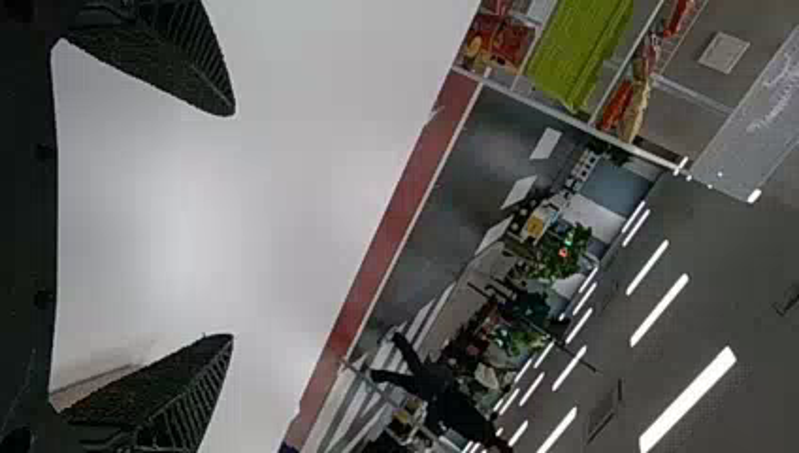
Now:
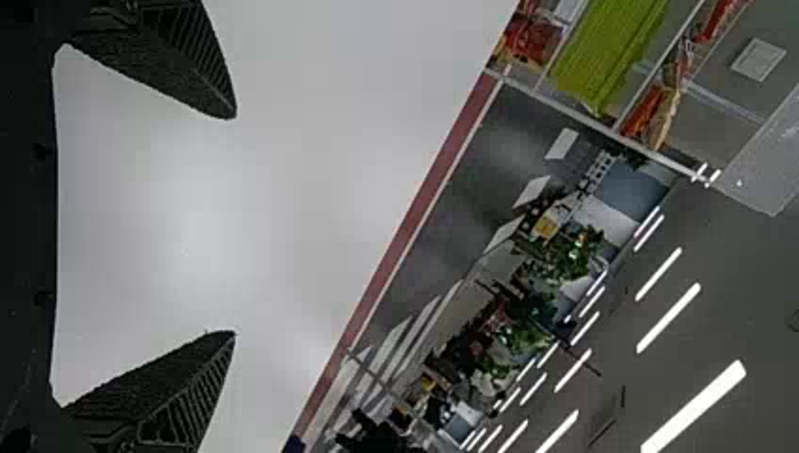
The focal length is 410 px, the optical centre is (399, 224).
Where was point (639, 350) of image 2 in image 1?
[632, 343]
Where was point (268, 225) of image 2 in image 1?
[245, 221]
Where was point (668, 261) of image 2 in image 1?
[655, 254]
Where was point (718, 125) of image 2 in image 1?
[691, 116]
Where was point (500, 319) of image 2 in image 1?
[495, 322]
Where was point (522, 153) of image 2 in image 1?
[507, 154]
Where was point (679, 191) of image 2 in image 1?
[663, 186]
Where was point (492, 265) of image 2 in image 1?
[484, 267]
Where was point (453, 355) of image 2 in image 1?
[449, 360]
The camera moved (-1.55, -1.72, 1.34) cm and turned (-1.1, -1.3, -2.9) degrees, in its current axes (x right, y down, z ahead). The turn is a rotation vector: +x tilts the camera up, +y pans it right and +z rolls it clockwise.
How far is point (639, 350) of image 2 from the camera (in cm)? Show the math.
Match in image 1: (632, 343)
Lens distortion: small
Without the rotation = (632, 343) rotated by (1.1, 1.3, 2.9) degrees = (637, 348)
Disparity in x = 637 - 639 = -2 px, too small to triangulate
Depth by eye ≈ 569.6 cm
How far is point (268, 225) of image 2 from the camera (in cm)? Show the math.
Match in image 1: (245, 221)
Lens distortion: small
Without the rotation = (245, 221) rotated by (1.1, 1.3, 2.9) degrees = (256, 206)
Disparity in y = 206 - 225 = -19 px
Pixels from centre = 206 - 224 = -18 px
Depth = (focal length · move down - pixels from centre · move ahead) / disparity = (410 · (-1.72) - (-18) · 1.34) / (-19) = (-705.2 - (-24.12)) / (-19) = -681.08 / (-19) = 35.8 cm
